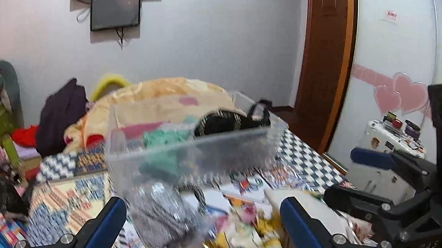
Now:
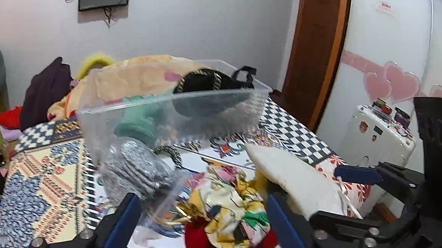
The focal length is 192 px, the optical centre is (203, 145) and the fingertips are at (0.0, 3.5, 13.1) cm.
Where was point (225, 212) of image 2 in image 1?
out of view
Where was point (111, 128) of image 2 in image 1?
[136, 166]
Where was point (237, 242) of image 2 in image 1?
out of view
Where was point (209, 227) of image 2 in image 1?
out of view
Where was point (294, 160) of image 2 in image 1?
[307, 198]
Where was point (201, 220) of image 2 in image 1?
out of view
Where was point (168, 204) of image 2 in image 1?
[196, 243]
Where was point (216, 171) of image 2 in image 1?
[239, 213]
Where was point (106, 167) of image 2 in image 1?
[135, 207]
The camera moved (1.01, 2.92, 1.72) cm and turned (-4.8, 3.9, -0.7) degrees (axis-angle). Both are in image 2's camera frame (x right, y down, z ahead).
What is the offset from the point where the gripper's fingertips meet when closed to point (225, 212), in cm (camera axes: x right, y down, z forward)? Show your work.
Same point in image 1: out of view, so can't triangulate
Depth by eye ≈ 12.6 cm
Right of the camera ≈ 1.5 cm
Down from the camera ≈ 4.7 cm
Offset = (right, down, depth) - fingertips = (1.5, 4.7, 12.6) - (0.0, 3.5, 13.1) = (1.5, 1.2, -0.5) cm
Between the fingers? maybe
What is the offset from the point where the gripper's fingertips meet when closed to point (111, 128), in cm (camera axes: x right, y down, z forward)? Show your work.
Same point in image 1: (136, 166)
Lens distortion: too large to triangulate
Depth by eye ≈ 19.1 cm
Right of the camera ≈ -10.1 cm
Down from the camera ≈ -1.8 cm
Offset = (right, down, depth) - fingertips = (-10.1, -1.8, 19.1) - (0.0, 3.5, 13.1) = (-10.1, -5.3, 6.0) cm
Between the fingers? no
